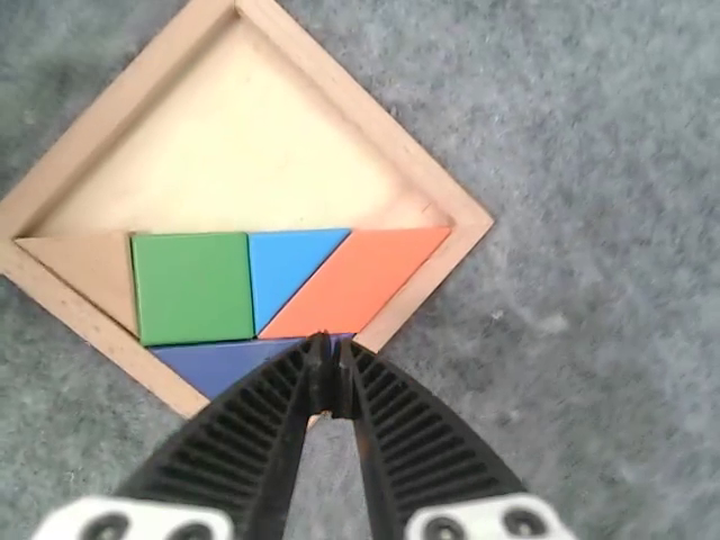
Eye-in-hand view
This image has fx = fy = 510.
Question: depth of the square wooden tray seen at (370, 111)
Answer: 177 millimetres.

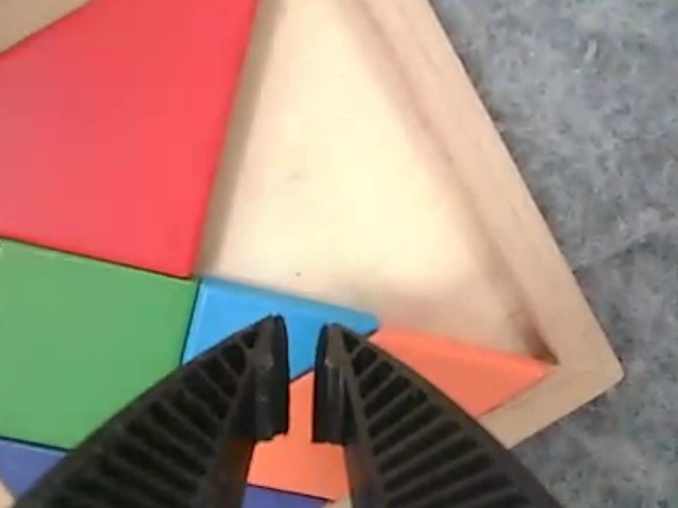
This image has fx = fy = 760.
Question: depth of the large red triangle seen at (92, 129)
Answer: 134 millimetres.

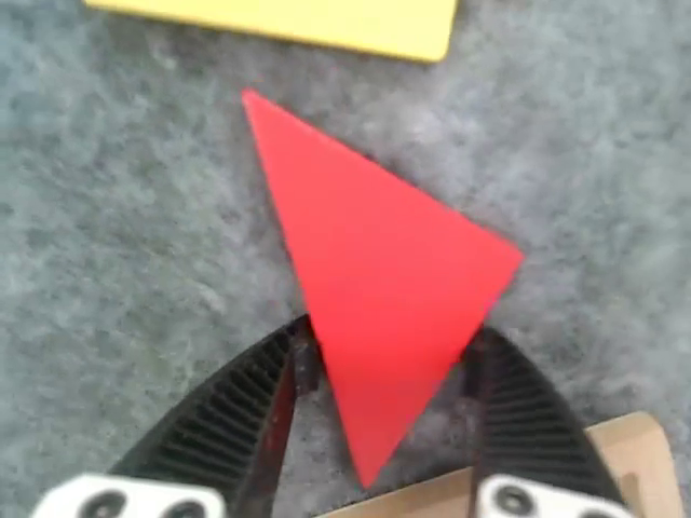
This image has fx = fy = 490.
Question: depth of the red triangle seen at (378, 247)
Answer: 110 millimetres.

